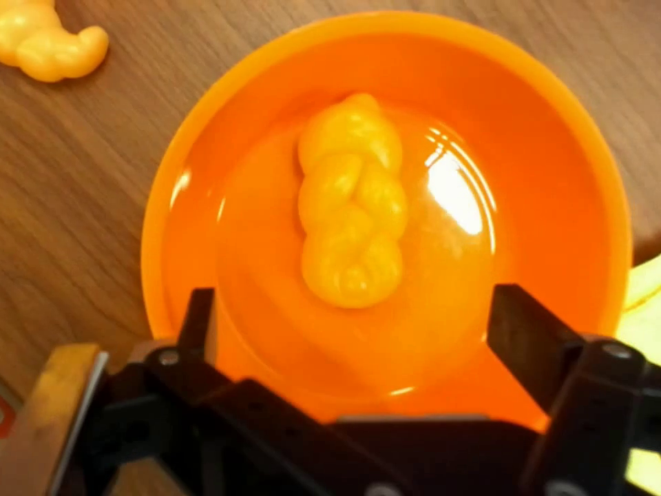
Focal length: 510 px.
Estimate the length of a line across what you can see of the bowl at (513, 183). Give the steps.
Physical size ≈ 16.1 cm
Opposite edges: (146, 211), (628, 221)
Size in pixels = √((628 - 146)² + (221 - 211)²) = 482 px
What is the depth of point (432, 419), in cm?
9.6
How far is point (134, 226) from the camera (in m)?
0.21
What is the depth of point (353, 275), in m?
0.18
